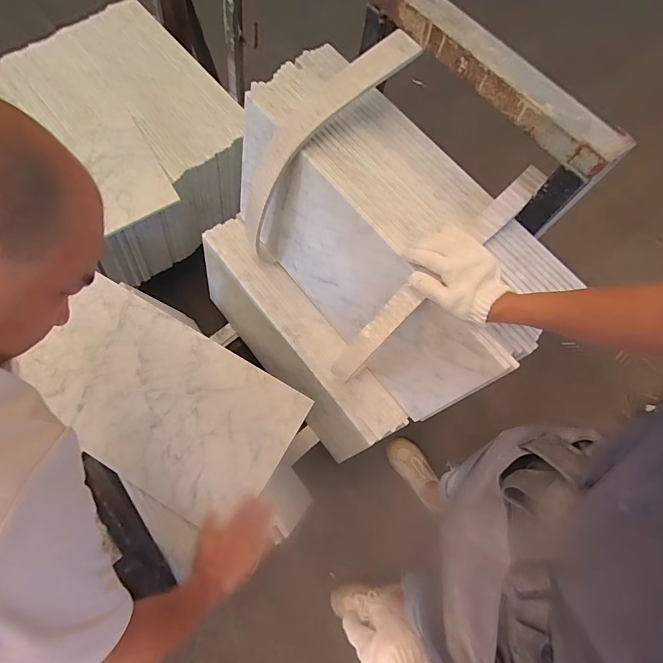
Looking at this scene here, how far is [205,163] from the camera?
100.6 centimetres

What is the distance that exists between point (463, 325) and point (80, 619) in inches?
20.66

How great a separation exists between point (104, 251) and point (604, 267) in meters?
1.969

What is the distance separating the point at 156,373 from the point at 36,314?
463mm

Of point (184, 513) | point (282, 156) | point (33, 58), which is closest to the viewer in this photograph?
point (282, 156)

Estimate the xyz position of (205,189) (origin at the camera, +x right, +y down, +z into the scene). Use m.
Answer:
(-0.339, -0.382, 1.067)

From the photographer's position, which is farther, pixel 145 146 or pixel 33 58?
pixel 33 58

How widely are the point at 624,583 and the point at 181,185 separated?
1101mm

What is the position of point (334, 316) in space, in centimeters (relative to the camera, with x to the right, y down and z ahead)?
(0.7, -3.1, 82.2)

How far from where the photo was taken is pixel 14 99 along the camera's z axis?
1.068 metres

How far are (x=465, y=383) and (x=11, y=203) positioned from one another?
0.593m

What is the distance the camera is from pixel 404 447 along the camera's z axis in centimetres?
120.8

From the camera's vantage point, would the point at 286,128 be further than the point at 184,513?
No

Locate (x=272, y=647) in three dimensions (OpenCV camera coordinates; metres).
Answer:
(-0.165, 0.878, 1.101)

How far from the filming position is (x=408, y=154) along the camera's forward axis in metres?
0.637

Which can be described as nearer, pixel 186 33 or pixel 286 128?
pixel 286 128

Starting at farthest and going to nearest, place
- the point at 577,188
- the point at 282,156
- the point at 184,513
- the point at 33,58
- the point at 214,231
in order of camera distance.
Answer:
the point at 33,58 > the point at 214,231 > the point at 184,513 > the point at 282,156 > the point at 577,188

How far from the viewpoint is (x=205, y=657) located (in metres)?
1.065

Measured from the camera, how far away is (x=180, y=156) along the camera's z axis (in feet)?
3.300

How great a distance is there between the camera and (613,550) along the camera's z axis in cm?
23.7

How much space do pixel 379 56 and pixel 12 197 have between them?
525 millimetres

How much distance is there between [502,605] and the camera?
0.355m

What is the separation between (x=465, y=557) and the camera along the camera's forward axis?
1.414 ft
